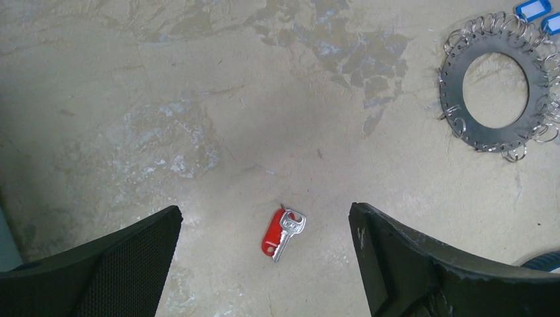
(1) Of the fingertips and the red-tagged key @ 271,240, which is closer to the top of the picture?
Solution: the fingertips
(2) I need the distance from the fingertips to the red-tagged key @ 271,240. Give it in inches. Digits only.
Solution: 5.6
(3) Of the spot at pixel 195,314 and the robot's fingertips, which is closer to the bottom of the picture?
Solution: the spot at pixel 195,314
